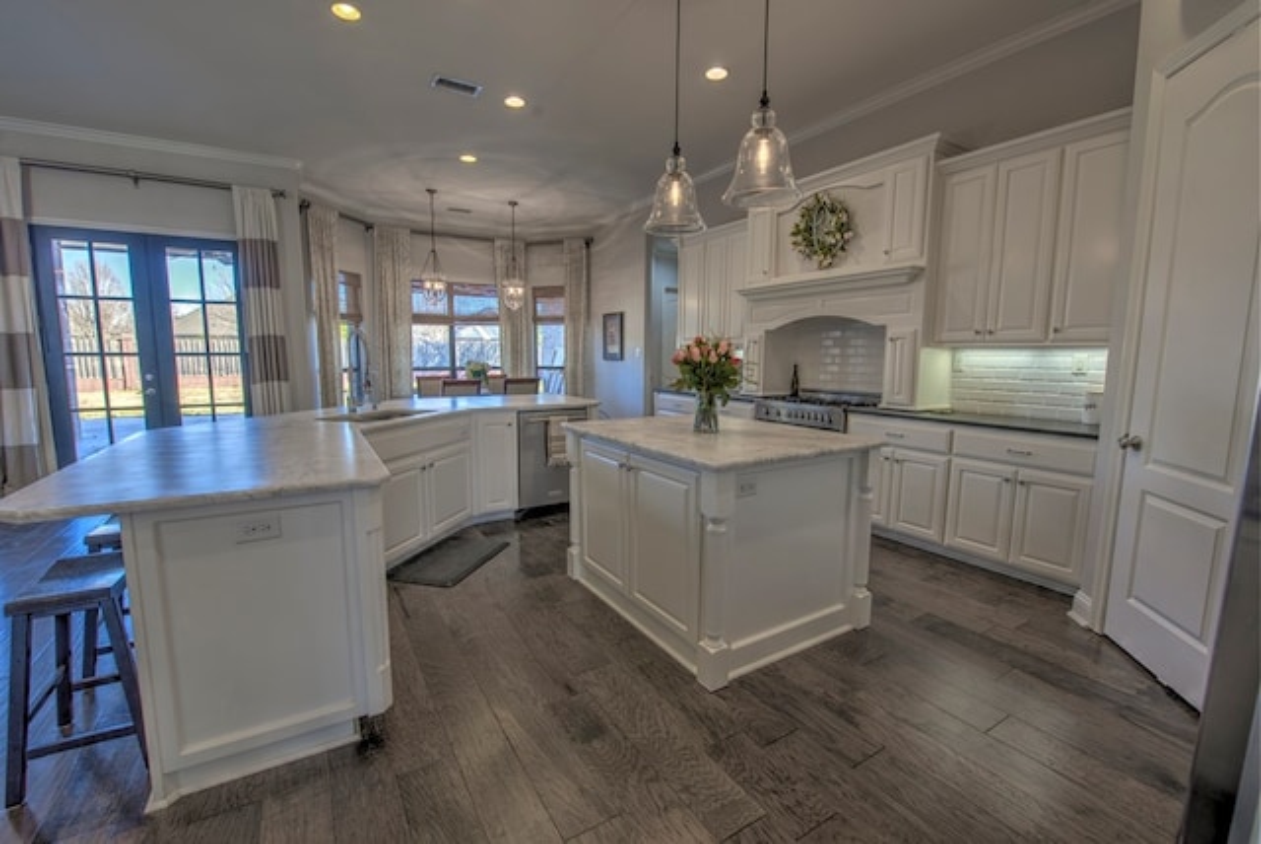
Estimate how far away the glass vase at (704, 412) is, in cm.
271.1
